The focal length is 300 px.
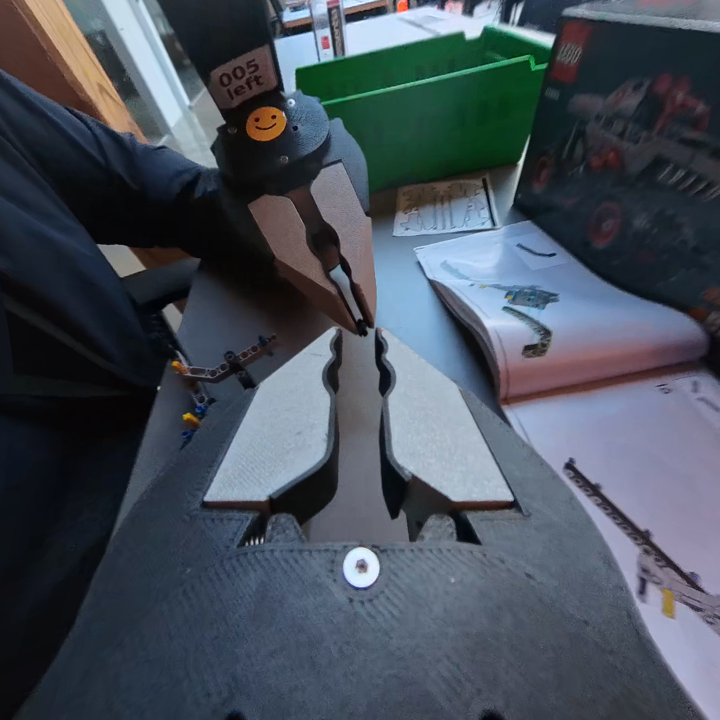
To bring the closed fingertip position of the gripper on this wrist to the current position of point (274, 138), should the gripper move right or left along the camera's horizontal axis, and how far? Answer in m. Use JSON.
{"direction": "left", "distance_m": 0.052}

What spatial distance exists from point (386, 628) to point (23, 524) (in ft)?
0.904

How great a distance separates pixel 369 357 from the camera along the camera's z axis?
0.237m

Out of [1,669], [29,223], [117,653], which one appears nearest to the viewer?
[117,653]

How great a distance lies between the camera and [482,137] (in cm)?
35.5

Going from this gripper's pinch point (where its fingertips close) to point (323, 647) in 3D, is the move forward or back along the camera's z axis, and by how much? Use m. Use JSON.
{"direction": "back", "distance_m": 0.111}

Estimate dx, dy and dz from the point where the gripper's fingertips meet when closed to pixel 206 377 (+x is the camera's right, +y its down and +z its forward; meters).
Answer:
(-0.105, 0.026, 0.055)

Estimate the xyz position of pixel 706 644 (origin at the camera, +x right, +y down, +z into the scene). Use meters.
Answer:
(0.141, 0.116, 0.123)

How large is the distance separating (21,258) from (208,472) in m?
0.266

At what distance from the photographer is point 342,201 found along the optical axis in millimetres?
177

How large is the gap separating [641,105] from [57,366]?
0.438 meters

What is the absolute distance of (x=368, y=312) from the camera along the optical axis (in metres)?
0.170

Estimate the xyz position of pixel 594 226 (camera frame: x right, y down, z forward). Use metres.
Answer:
(0.187, -0.107, 0.242)

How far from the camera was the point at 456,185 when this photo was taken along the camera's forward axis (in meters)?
0.378

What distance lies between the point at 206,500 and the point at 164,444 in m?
0.188

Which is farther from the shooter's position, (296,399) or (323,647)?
(296,399)

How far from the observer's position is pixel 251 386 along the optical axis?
0.643 ft

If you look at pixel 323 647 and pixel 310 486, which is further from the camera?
pixel 310 486

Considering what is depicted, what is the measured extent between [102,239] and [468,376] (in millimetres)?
419

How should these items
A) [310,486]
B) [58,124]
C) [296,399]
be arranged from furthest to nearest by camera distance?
[58,124] → [296,399] → [310,486]

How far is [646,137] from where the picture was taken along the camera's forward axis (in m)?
0.190

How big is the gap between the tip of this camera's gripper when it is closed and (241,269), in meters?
0.242

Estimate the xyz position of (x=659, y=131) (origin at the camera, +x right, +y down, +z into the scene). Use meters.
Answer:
(0.181, -0.138, 0.182)

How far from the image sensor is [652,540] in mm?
145

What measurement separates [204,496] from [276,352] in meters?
0.197

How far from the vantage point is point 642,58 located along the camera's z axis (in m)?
0.181

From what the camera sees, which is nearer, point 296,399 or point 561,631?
point 561,631
